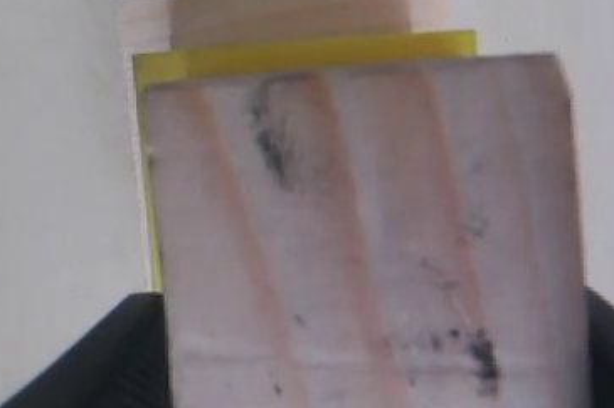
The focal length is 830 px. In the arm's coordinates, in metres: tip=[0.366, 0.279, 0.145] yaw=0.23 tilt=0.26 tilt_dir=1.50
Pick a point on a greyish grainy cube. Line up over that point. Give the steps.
Greyish grainy cube: pixel (369, 279)
Where the gripper would land: (360, 354)
Error right in the picture ≈ -0.001 m
Error up in the picture ≈ 0.017 m
Picture right, in the arm's axes = (cos(yaw), sin(yaw)) = (cos(0.23), sin(0.23)) = (0.974, 0.228)
Picture up, in the arm's axes = (-sin(yaw), cos(yaw)) = (-0.228, 0.974)
Move = error right × picture right + error up × picture up = -0.001 × (0.974, 0.228) + 0.017 × (-0.228, 0.974) = (-0.005, 0.016) m
Target = tip + move = (0.366, 0.279) + (-0.005, 0.016) = (0.361, 0.295) m
Length of the move = √((-0.005)² + 0.016²) = 0.017 m
Lined up before the move (within 0.02 m)? 0.017 < 0.02, so yes
